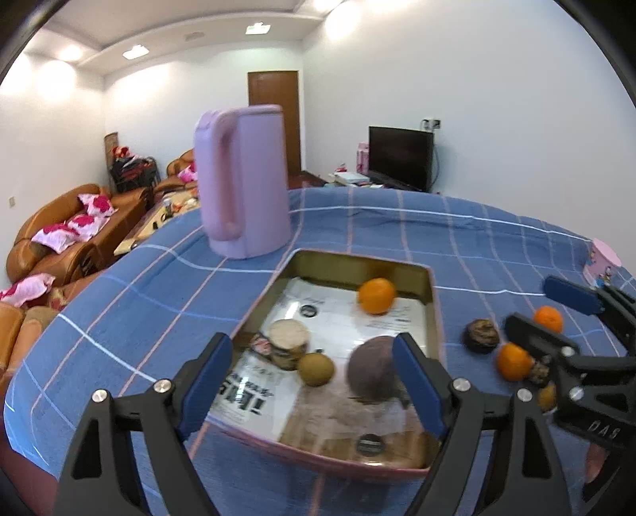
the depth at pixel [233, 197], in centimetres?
28.8 centimetres
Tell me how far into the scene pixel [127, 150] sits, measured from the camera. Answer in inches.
104.4 inches
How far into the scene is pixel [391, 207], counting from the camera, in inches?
15.4 inches
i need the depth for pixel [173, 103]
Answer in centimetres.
274.3 centimetres
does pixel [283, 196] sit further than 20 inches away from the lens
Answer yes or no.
no
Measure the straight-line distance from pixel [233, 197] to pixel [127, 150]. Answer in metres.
4.083 metres
